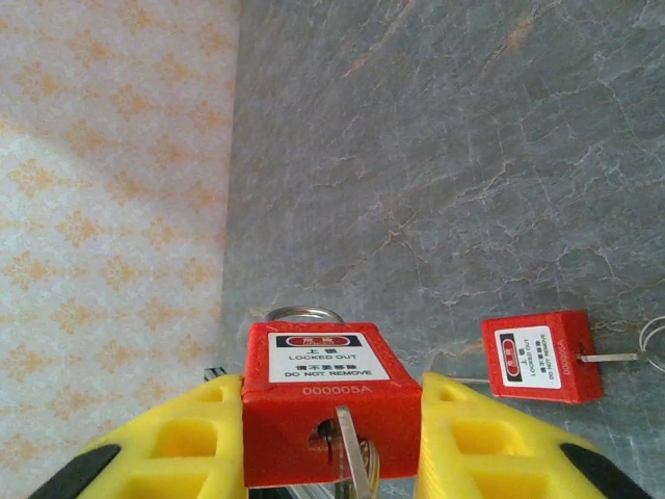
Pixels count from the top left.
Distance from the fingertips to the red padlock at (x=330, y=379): one centimetre.
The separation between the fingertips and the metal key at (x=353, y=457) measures two centimetres.
